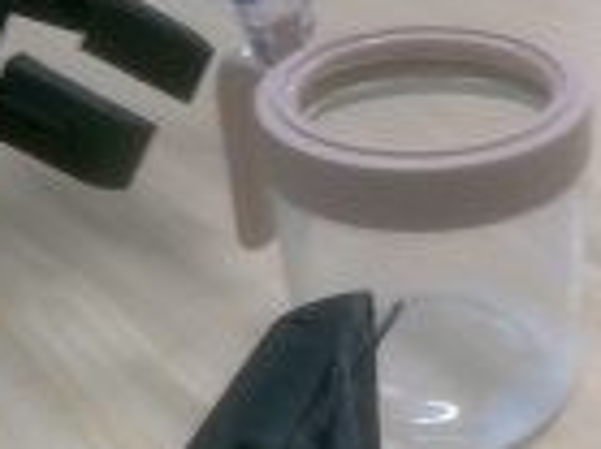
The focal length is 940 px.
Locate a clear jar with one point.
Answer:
(434, 252)

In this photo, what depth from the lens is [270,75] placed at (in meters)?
0.235

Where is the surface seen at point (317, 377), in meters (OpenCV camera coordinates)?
(0.002, 0.013, 0.081)

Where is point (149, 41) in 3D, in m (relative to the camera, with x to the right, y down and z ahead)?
(-0.048, -0.062, 0.345)

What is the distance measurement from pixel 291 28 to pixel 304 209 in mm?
56

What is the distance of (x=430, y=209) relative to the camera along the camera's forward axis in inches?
7.76

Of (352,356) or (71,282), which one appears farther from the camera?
(71,282)

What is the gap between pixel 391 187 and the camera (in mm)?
196

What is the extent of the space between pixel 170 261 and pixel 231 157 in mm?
74

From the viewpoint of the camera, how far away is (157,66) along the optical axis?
0.350 metres

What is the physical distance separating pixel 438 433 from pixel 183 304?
112mm

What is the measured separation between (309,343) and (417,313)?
0.425 ft

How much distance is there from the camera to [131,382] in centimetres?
29.2

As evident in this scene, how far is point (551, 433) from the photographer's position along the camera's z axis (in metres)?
0.249

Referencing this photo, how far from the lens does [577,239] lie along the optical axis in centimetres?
22.6

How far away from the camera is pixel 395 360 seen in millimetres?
227
